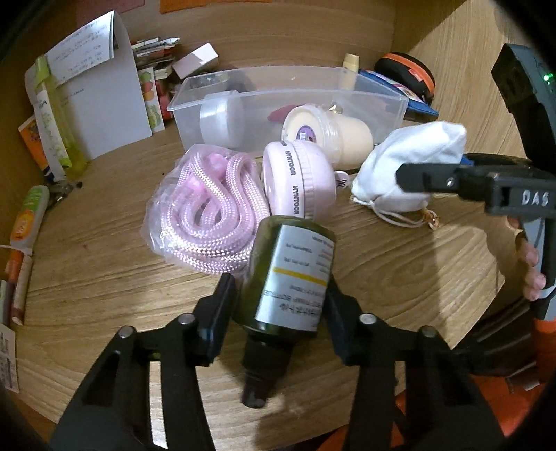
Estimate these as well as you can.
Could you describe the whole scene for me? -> A wooden table holds a clear plastic bin with several rolls and a pink coiled bundle in front of it. Pens, papers and small items are gathered along the left side, and a white bag-like item sits toward the right. Black gripper parts reach in at the bottom around a dark bottle-shaped object with a pale label, and another black gripper comes in from the right.
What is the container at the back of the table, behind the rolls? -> It is a clear rectangular plastic bin.
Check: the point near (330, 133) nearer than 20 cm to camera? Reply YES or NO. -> YES
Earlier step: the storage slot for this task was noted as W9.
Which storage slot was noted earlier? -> Slot W9
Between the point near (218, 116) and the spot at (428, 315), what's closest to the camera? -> the spot at (428, 315)
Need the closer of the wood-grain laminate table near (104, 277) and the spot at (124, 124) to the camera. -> the wood-grain laminate table near (104, 277)
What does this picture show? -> It shows a robot gripper over a wooden table with a clear bin, rolls, a pink coiled bundle and other assorted items.
